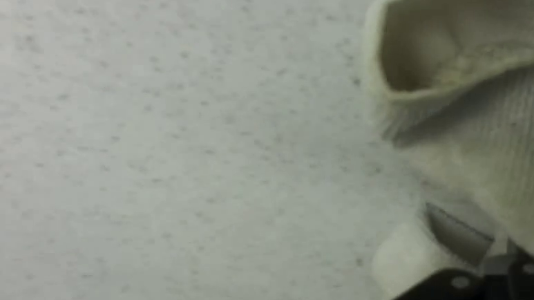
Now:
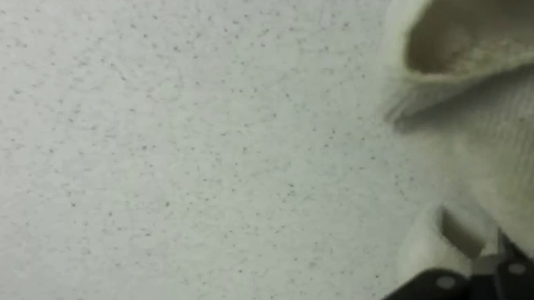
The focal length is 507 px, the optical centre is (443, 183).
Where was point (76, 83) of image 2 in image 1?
out of view
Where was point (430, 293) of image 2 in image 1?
on the gripper
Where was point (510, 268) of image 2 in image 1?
on the gripper
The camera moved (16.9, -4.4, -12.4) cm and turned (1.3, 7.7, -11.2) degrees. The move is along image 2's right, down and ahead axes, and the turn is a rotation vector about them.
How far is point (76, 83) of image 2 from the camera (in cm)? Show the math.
Same point in image 1: out of view, so can't triangulate
Estimated depth ≈ 24.7 cm
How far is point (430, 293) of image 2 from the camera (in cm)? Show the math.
Same point in image 1: it moves with the camera, so can't triangulate
Estimated depth ≈ 11.5 cm
